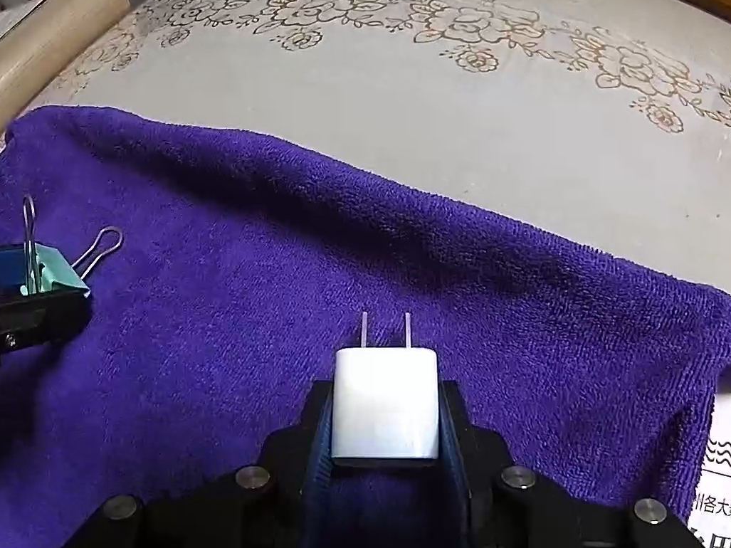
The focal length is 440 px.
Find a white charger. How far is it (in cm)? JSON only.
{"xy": [385, 391], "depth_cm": 10.3}
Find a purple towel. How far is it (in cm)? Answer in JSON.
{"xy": [251, 262], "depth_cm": 15.4}
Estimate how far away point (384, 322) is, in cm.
13.9
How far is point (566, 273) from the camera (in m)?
0.114
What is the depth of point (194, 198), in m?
0.166
